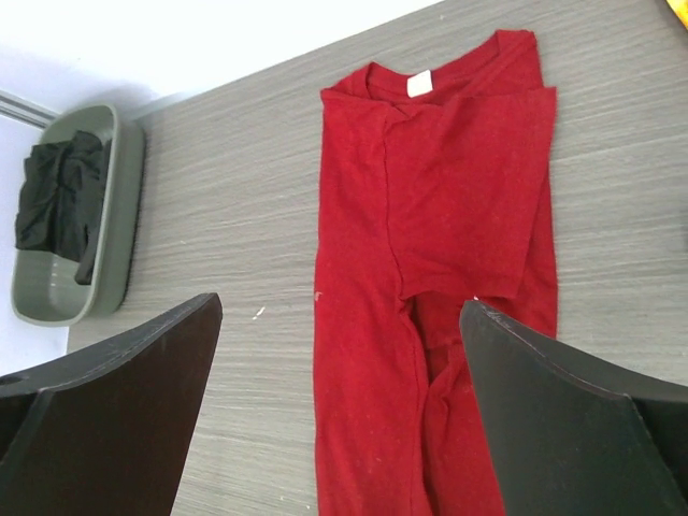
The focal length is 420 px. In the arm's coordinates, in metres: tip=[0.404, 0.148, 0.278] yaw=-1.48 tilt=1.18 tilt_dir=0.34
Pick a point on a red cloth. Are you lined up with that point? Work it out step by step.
Red cloth: pixel (435, 206)
Where the gripper would land if lowered vertically: (494, 338)
Gap right in the picture ≈ -0.043 m
Gap up in the picture ≈ 0.124 m
Picture right, in the arm's axes = (cos(yaw), sin(yaw)) = (cos(-1.48), sin(-1.48)) = (0.091, -0.996)
Picture up, in the arm's axes = (-sin(yaw), cos(yaw)) = (0.996, 0.091)
Move = gap right × picture right + gap up × picture up = -0.043 × (0.091, -0.996) + 0.124 × (0.996, 0.091) = (0.120, 0.054) m
Target = tip + move = (0.404, 0.148) + (0.120, 0.054) = (0.524, 0.202) m
Distance to move = √(0.120² + 0.054²) = 0.132 m
Lined up (within 0.02 m)? 0.132 ≥ 0.02, so no
